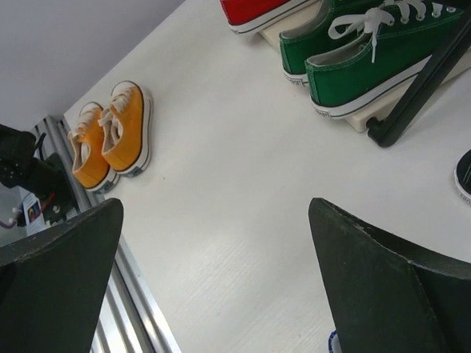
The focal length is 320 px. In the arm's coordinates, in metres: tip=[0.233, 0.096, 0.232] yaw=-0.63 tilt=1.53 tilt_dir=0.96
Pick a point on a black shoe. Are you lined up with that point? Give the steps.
Black shoe: at (467, 169)
Spot straight below the gripper: (313, 307)
Error right in the picture ≈ 0.162 m
Error up in the picture ≈ 0.086 m
Picture right, in the arm's axes = (cos(yaw), sin(yaw)) = (cos(-0.63), sin(-0.63)) = (0.808, -0.589)
Picture up, in the arm's axes = (-sin(yaw), cos(yaw)) = (0.589, 0.808)
Move = error right × picture right + error up × picture up = 0.162 × (0.808, -0.589) + 0.086 × (0.589, 0.808) = (0.182, -0.026) m
Target = tip + move = (0.233, 0.096) + (0.182, -0.026) = (0.415, 0.070) m
Length of the move = √(0.182² + (-0.026)²) = 0.184 m
Lined up (within 0.02 m)? 0.184 ≥ 0.02, so no
